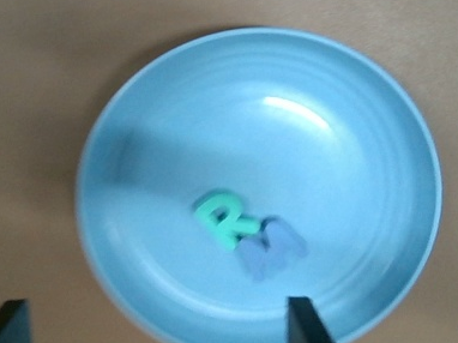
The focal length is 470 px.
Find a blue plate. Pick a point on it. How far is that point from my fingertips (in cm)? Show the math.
Where the fingertips would meet: at (159, 306), depth: about 16.4 cm
Blue plate: at (260, 170), depth: about 26.8 cm
Forward = object depth - fingertip depth = 26.8 - 16.4 = 10.4 cm
Right of the fingertips: about 5.2 cm
Down from the fingertips: about -4.0 cm
Distance = sqrt(forward^2 + right^2 + down^2) = sqrt(10.4^2 + 5.2^2 + (-4.0)^2) = 12.3 cm
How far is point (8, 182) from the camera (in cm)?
28.7
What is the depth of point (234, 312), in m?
0.288
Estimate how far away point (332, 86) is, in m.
0.250
